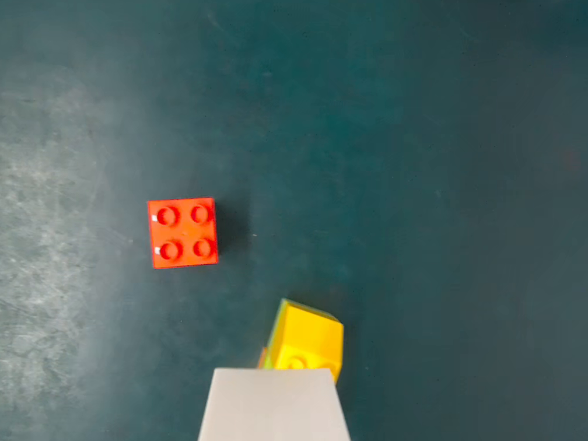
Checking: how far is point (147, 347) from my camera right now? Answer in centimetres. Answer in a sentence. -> I'd estimate 22.6 cm.
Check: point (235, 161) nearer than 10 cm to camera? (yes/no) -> No
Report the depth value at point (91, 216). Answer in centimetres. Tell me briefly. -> 22.1 cm from the camera.
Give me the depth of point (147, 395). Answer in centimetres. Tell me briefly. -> Roughly 22.4 cm.
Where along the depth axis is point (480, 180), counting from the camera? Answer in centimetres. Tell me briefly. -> About 28.7 cm from the camera.
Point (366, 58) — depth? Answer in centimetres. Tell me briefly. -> Depth: 26.8 cm.
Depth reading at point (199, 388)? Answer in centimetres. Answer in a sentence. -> Its depth is about 23.2 cm.
